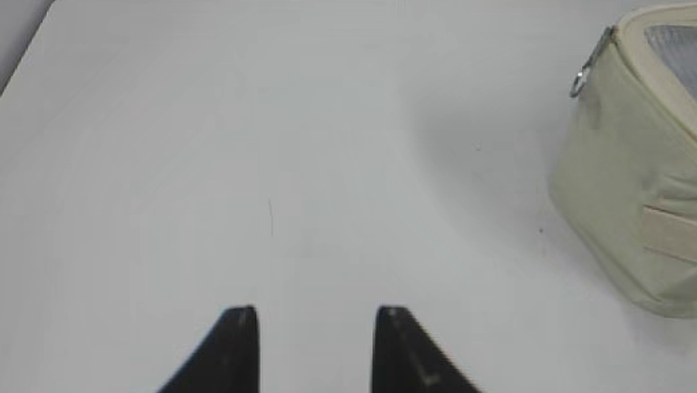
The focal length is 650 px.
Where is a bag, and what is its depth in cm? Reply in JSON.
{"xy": [648, 194], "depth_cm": 35.8}
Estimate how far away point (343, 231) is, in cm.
45.5
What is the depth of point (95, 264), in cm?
43.3
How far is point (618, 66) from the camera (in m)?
0.356
